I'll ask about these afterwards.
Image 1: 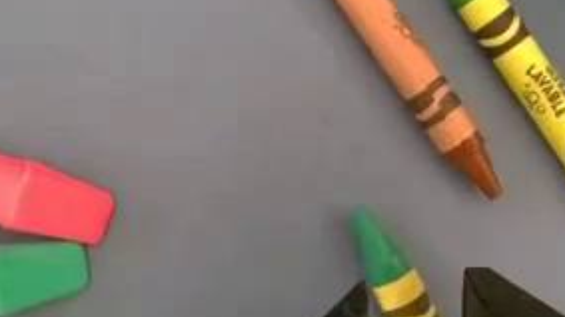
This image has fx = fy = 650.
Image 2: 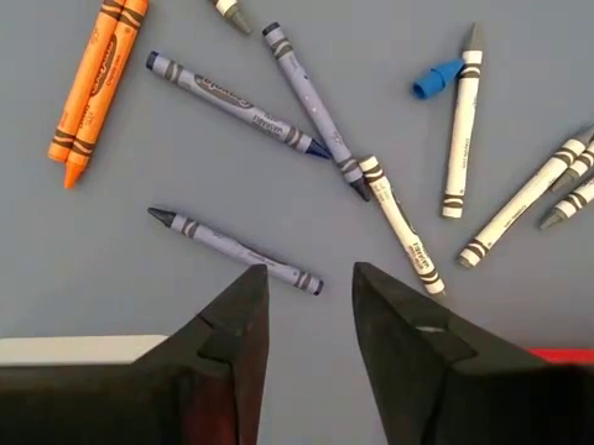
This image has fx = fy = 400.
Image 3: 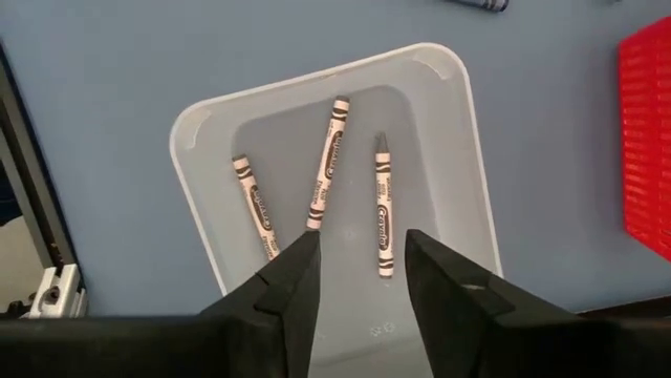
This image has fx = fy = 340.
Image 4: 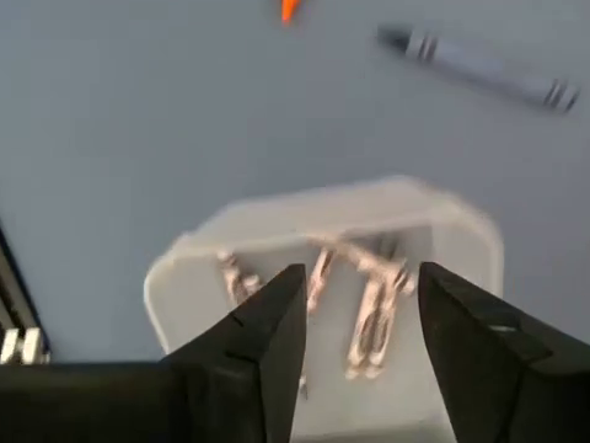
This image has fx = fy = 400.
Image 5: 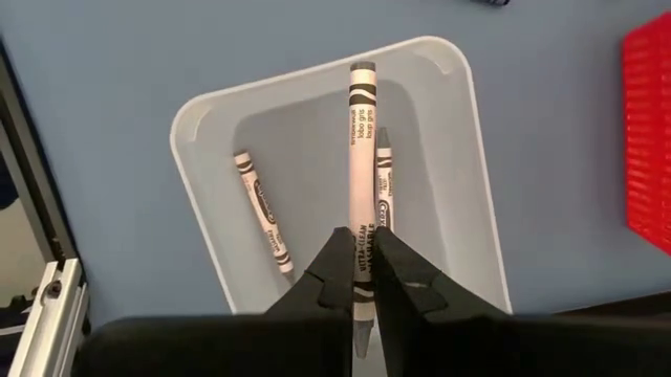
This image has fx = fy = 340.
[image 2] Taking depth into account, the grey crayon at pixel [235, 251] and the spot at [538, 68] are 7 inches apart.
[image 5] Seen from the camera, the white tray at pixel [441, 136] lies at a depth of 8 inches.
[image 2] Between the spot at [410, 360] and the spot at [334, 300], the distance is 5 inches.
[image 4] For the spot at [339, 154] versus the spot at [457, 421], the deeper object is the spot at [339, 154].
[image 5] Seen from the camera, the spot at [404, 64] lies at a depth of 8 inches.
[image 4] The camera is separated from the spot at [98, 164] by 8 inches.
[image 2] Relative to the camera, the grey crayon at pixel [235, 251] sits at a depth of 8 inches.
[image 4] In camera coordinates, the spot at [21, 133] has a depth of 8 inches.
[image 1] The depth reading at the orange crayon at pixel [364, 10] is 5 inches.
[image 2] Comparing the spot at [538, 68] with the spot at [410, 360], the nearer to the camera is the spot at [410, 360].
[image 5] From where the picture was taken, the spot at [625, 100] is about 8 inches away.
